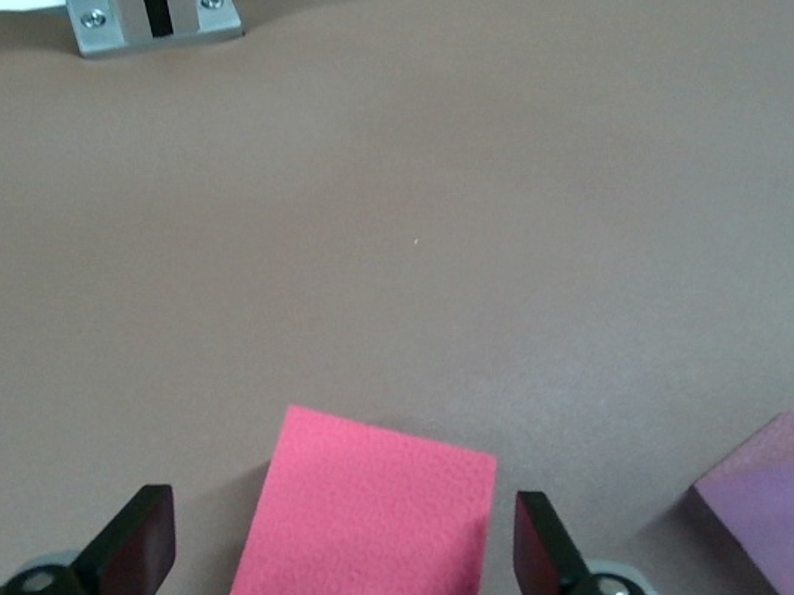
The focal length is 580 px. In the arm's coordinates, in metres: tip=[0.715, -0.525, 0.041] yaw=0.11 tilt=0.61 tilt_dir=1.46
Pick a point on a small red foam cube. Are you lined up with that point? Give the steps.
Small red foam cube: pixel (361, 558)
Where the gripper would land if lowered vertically: (345, 519)
Offset right in the image ≈ 0.002 m
Offset up in the image ≈ -0.011 m
Image right, in the arm's axes = (cos(yaw), sin(yaw)) = (cos(0.11), sin(0.11)) = (0.994, 0.110)
Image up, in the arm's axes = (-sin(yaw), cos(yaw)) = (-0.110, 0.994)
Move = offset right * image right + offset up * image up = 0.002 * (0.994, 0.110) + (-0.011) * (-0.110, 0.994) = (0.003, -0.011) m
New position = tip + move = (0.715, -0.525) + (0.003, -0.011) = (0.718, -0.536) m
Distance to move = sqrt(0.003^2 + (-0.011)^2) = 0.011 m
Lined up (within 0.02 m)? 0.011 < 0.02, so yes
